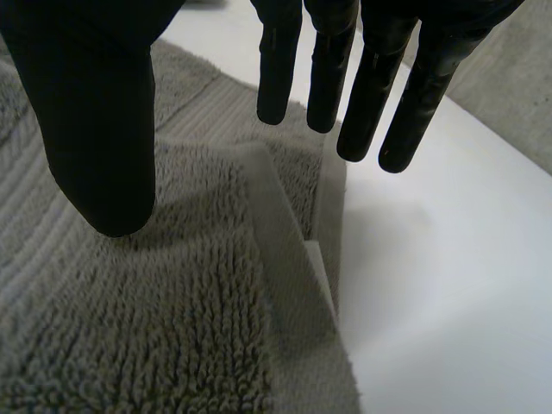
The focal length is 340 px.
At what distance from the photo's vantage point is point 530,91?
0.449 metres

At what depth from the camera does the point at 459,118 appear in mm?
455

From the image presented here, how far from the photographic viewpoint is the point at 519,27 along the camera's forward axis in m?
0.449

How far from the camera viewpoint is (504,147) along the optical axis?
0.441 m

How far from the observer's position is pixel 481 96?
495 mm

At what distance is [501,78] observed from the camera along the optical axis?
1.551ft

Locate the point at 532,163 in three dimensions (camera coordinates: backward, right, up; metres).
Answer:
(-0.440, 0.340, 0.053)

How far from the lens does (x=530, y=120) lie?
1.487 ft

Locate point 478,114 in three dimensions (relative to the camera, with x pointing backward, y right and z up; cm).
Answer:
(-50.1, 30.5, 13.4)

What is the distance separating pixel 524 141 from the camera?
46.0 centimetres

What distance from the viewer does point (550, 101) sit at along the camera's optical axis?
0.434 meters
